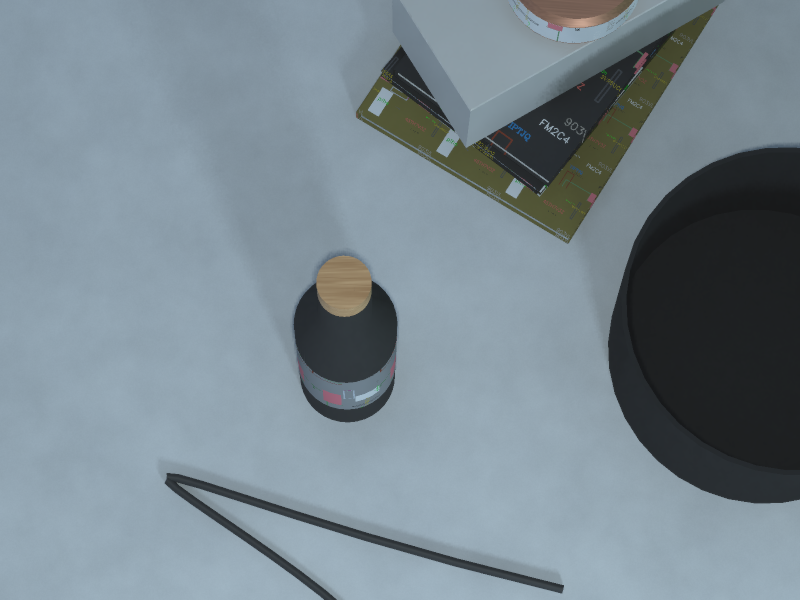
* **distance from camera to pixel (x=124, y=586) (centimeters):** 151
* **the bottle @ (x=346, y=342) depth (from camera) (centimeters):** 138
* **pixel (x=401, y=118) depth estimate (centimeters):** 158
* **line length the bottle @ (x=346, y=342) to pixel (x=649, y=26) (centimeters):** 31
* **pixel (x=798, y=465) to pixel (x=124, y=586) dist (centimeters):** 43
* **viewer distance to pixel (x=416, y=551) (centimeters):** 152
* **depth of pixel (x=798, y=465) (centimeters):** 153
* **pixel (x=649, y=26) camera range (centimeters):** 153
